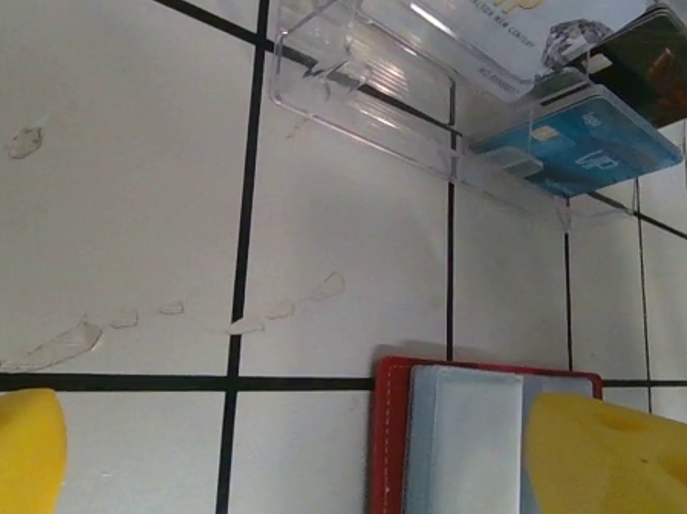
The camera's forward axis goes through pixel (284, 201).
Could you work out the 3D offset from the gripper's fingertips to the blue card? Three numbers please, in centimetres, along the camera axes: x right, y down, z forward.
(12.2, -5.7, 14.9)

